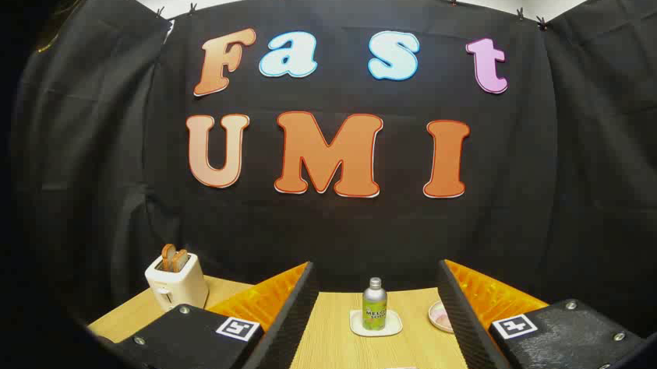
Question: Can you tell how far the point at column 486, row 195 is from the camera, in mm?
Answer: about 787 mm

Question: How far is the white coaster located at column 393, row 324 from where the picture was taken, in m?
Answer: about 0.567 m

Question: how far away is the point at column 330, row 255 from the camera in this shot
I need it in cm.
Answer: about 87.6 cm

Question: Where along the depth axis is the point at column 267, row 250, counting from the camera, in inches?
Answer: about 35.6 in

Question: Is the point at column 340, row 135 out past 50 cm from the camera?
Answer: yes

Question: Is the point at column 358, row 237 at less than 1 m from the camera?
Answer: yes

